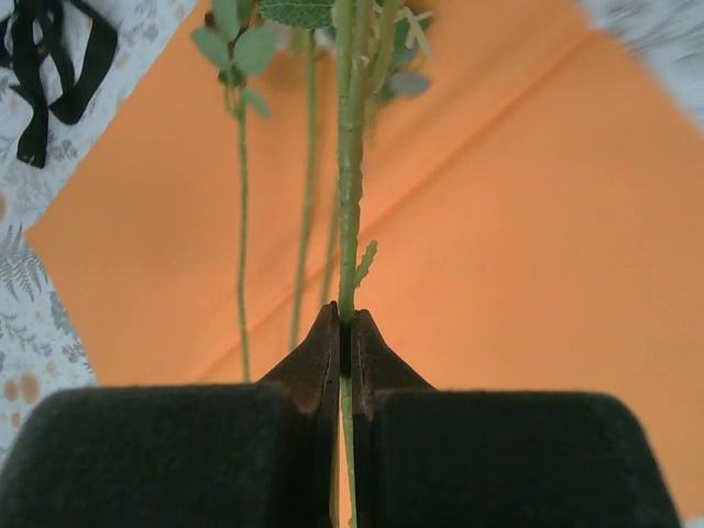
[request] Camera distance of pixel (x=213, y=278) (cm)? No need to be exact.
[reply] 41
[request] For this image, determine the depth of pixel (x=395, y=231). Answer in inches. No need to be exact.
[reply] 13
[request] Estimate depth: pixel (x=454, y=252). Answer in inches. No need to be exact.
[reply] 12
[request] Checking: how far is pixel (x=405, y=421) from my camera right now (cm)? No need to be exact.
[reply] 3
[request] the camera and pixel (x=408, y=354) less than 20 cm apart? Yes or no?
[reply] no
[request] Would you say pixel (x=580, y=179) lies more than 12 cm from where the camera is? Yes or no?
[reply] yes
